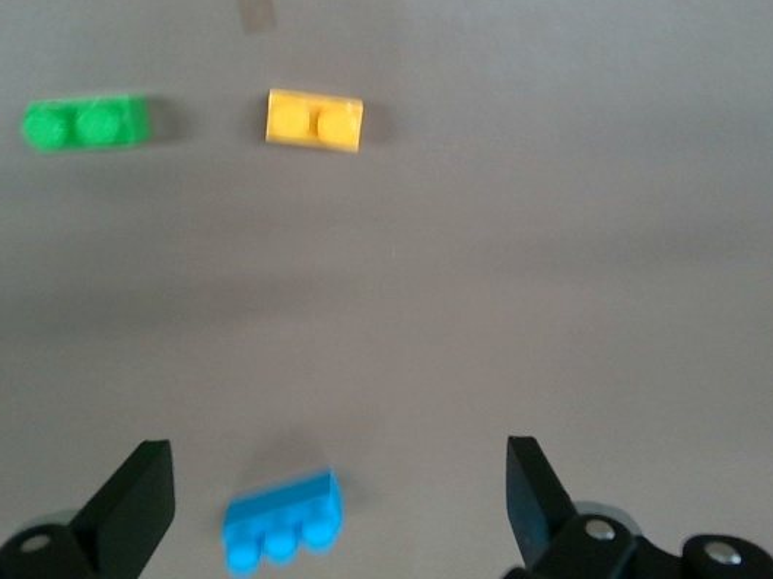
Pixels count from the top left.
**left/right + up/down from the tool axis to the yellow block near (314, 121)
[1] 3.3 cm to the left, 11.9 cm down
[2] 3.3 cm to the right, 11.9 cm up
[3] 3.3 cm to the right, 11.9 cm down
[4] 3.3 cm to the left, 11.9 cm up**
[4] 3.3 cm to the left, 11.9 cm up

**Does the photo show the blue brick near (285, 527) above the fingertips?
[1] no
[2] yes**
[1] no

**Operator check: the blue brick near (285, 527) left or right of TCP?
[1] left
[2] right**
[1] left

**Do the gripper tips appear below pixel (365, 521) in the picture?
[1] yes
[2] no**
[2] no

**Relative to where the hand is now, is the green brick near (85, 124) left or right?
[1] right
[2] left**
[2] left

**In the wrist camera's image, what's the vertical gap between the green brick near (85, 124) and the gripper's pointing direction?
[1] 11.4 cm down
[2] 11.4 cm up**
[2] 11.4 cm up

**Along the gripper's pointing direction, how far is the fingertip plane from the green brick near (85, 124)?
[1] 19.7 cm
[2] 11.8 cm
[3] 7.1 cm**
[1] 19.7 cm

